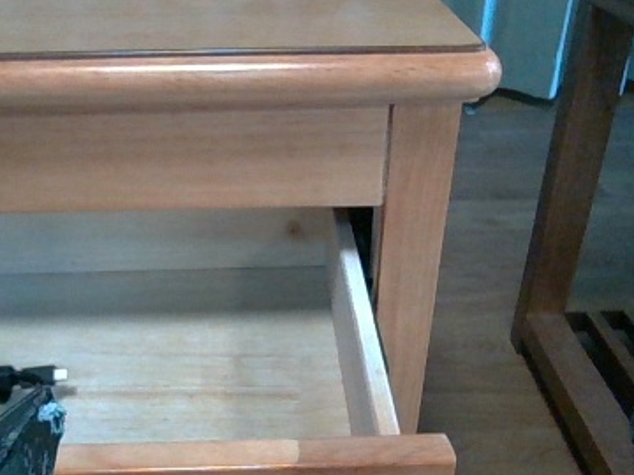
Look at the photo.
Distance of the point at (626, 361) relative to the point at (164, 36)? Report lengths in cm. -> about 66.7cm
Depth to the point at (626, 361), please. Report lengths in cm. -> about 81.2cm
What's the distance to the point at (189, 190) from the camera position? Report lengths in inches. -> about 15.1in
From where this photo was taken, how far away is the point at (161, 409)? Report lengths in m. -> about 0.409m
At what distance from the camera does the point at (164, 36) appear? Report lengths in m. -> about 0.368m
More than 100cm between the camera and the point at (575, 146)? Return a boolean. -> false
